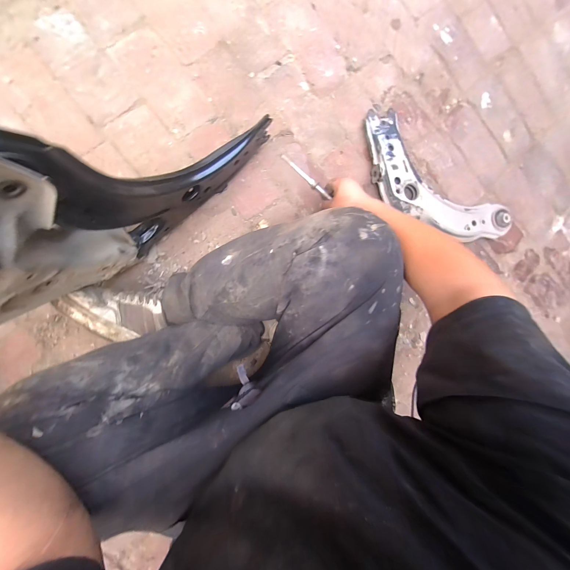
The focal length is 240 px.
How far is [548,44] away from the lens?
0.68m

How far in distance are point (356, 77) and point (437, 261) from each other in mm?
568

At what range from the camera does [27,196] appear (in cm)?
22.4

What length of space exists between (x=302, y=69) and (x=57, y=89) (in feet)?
1.74

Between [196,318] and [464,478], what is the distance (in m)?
0.43

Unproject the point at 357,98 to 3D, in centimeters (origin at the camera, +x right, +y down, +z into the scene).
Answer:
(18.4, -47.2, 61.4)

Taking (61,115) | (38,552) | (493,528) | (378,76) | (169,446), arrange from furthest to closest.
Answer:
(378,76) → (61,115) → (169,446) → (38,552) → (493,528)

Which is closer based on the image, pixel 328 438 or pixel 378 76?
pixel 328 438

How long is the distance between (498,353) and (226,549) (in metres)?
0.30

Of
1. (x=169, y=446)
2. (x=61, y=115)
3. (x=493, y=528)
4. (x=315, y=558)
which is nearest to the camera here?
(x=493, y=528)

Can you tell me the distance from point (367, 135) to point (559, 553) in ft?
2.29

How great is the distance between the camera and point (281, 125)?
1.918ft

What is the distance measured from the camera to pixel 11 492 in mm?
221

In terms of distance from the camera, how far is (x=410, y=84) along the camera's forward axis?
64.2cm

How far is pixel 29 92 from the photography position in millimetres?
493

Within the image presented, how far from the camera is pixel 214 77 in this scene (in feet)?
1.81

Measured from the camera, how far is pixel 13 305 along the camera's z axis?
0.33 metres

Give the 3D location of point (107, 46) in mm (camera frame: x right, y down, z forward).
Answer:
(-373, -502, 512)

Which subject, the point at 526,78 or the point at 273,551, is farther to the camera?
the point at 526,78

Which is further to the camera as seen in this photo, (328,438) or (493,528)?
(328,438)

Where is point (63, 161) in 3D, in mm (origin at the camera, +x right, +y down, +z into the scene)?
(-219, -122, 240)

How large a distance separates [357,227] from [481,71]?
755mm

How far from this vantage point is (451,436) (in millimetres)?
205
